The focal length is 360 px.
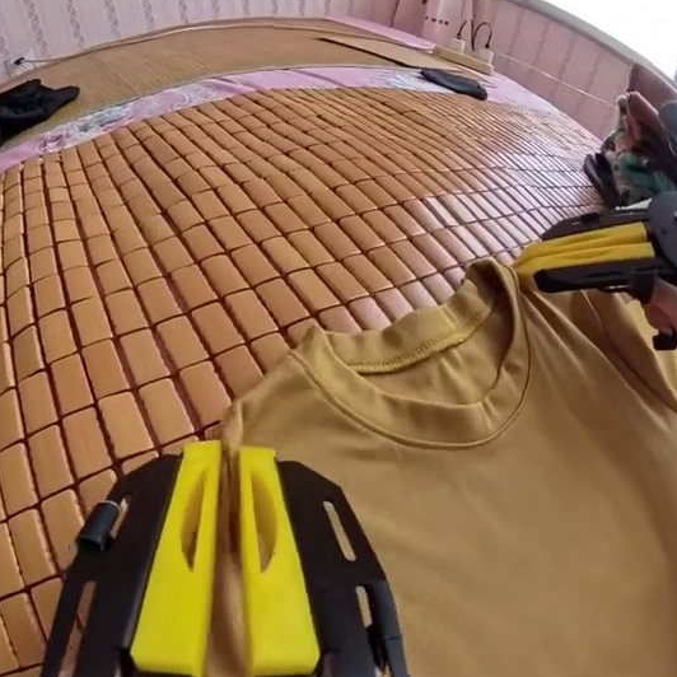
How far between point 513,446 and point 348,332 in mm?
128

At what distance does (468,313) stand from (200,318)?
0.626 feet

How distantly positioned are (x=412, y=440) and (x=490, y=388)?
0.075 m

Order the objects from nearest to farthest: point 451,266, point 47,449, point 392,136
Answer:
point 47,449 → point 451,266 → point 392,136

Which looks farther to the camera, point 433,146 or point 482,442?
point 433,146

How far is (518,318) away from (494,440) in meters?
0.106

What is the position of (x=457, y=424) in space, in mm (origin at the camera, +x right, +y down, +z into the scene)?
(72, 47, 208)

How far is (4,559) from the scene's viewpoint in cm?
10.7

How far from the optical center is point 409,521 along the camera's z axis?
0.169m

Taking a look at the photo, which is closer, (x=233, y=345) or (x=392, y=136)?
(x=233, y=345)

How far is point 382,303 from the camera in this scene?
262 millimetres

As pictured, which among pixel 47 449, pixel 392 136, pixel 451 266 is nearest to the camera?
pixel 47 449

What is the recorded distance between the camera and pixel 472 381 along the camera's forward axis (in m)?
0.234

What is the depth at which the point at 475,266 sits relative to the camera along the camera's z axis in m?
0.295

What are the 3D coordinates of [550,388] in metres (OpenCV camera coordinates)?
(0.157, 0.026, 0.246)

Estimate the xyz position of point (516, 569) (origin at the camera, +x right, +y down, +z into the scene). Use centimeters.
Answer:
(11.1, 11.9, 16.8)

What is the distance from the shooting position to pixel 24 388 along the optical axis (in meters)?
0.172

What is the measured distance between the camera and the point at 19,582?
0.102 m

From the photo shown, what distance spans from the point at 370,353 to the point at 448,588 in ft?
0.462

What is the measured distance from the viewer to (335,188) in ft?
1.142

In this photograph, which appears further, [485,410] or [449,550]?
[485,410]

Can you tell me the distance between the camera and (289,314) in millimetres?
241

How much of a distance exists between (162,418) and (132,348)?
58 mm
